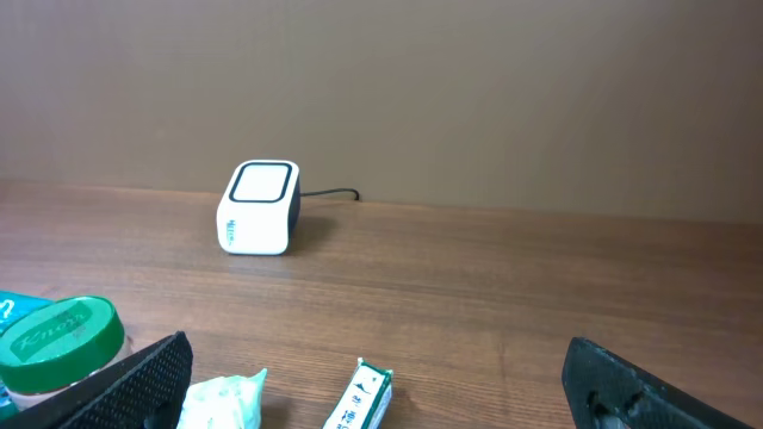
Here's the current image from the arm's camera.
[request] Suppose the frame were flipped horizontally; would the white barcode scanner then be leftward of the green lid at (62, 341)? Answer in JSON.
[reply] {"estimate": "yes"}
[request] In a 1x2 grid whose cells are indexed by decreasing x, which cell contains the green lid, column 0 or column 1? Answer in JSON.
[reply] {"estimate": "column 1"}
[request] Which side of the frame, left or right, holds the white barcode scanner? Answer in JSON.
[reply] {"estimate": "left"}
[request] If this image were a map with north pointing up, which of the white barcode scanner or the green lid would lie further north? Answer in JSON.
[reply] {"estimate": "the white barcode scanner"}
[request] To stretch a string straight from the camera to one object, which needs the longer string, the white barcode scanner or the green lid? Answer in JSON.
[reply] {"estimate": "the white barcode scanner"}
[request] Suppose the green lid and the white barcode scanner traded spots. Would the green lid then be nearer the camera than the white barcode scanner? Answer in JSON.
[reply] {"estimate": "no"}
